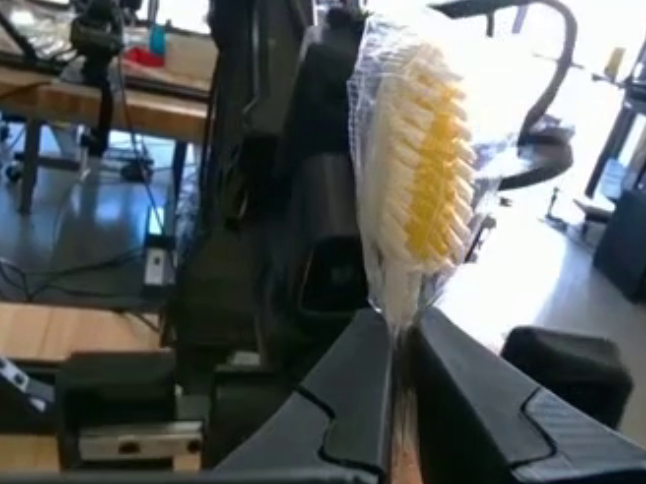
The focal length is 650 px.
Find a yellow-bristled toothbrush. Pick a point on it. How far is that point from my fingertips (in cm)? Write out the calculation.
Where the fingertips would meet: at (414, 343), depth ≈ 10.9 cm
Yellow-bristled toothbrush: at (418, 172), depth ≈ 10.1 cm
Ahead = object depth - fingertip depth = 10.1 - 10.9 = -0.8 cm
Right of the fingertips ≈ 0.0 cm
Down from the fingertips ≈ -2.8 cm
Straight-line distance = √(ahead² + right² + down²) = √((-0.8)² + 0.0² + (-2.8)²) = 2.9 cm
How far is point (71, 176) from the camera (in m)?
2.94
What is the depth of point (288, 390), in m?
0.19
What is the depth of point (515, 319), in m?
2.93
